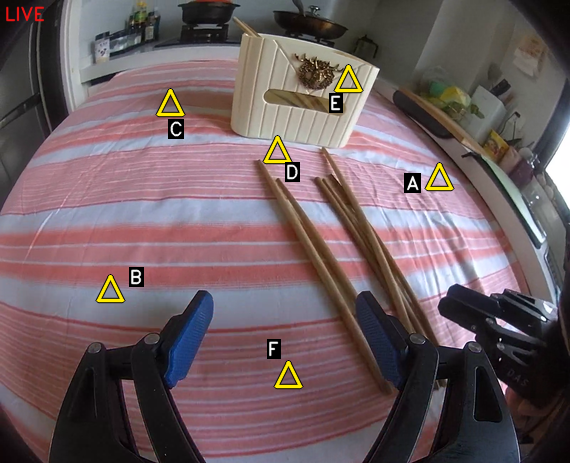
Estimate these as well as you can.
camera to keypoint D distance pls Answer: I'd say 0.232m.
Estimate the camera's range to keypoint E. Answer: Estimated at 0.186m.
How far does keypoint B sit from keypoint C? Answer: roughly 0.296m
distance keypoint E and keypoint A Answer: approx 0.261m
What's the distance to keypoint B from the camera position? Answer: I'd estimate 0.113m.
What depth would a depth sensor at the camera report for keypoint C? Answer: The camera is 0.266m from keypoint C.
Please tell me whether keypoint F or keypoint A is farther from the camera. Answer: Keypoint A, it's more distant.
